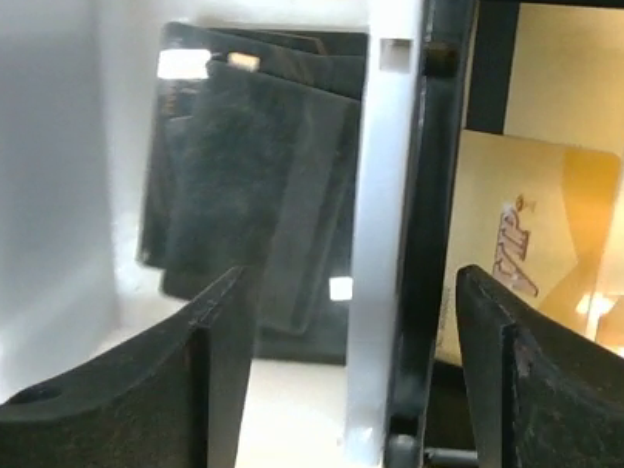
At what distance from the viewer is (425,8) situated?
0.370 feet

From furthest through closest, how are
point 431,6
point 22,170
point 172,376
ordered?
point 22,170, point 431,6, point 172,376

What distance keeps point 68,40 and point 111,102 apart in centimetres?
2.9

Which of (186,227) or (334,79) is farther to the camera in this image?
(186,227)

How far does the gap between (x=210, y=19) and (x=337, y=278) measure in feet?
0.309

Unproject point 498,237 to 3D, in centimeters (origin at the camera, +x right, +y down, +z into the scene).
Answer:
(5.9, 0.1, 18.8)

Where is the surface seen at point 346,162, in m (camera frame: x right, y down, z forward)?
(0.011, -0.023, 0.192)

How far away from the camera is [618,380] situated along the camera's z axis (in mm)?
76

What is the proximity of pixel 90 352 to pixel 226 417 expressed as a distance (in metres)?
0.125

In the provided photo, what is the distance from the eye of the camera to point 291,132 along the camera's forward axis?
19.3 cm

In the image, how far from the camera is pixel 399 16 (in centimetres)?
11.4

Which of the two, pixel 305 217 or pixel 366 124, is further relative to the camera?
pixel 305 217

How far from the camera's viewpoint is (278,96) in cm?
18.9

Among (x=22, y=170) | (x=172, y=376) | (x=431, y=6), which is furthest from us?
(x=22, y=170)

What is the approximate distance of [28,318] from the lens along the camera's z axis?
7.45 inches

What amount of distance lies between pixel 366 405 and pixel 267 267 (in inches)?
3.03

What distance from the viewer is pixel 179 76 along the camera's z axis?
193mm

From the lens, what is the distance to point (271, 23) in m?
0.187

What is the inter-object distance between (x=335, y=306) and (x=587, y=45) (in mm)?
115

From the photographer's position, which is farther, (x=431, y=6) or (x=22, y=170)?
(x=22, y=170)

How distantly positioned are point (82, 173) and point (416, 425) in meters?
0.137

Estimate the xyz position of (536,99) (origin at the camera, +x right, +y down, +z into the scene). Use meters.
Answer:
(0.065, -0.039, 0.170)

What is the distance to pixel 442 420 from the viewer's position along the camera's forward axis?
200 millimetres
